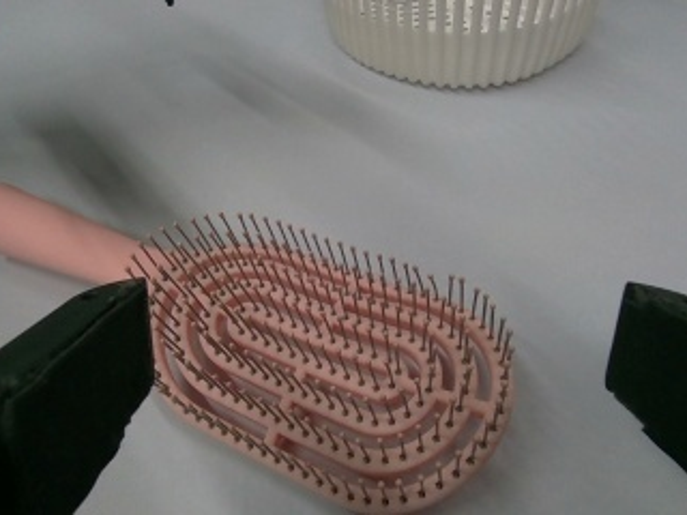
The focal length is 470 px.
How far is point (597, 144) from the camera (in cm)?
19.9
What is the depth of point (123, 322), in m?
0.072
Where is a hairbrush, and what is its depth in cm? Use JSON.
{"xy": [333, 361], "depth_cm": 14.2}
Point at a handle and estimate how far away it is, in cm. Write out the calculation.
Pixel: (11, 224)
Endpoints: (34, 264), (57, 206)
Size in the image = √((57 - 34)² + (264 - 206)²) = 62 px
True size ≈ 2.5 cm
Depth = focal length · true size / size in the image = 470 · 2.5 / 62 = 19.0 cm
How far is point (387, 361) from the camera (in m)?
0.141
